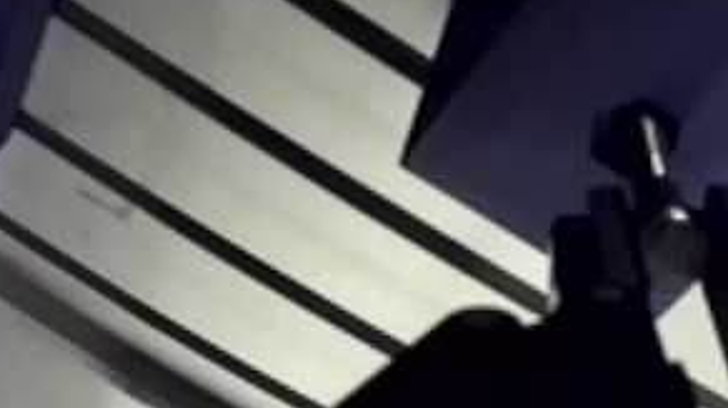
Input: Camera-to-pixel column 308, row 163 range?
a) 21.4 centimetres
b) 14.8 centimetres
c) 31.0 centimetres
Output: c
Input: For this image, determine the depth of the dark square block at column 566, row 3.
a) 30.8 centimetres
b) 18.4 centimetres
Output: b
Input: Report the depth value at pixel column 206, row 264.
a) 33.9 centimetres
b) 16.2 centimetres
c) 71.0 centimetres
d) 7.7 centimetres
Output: a
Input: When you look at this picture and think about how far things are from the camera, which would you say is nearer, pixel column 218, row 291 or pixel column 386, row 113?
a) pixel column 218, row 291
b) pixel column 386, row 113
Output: b
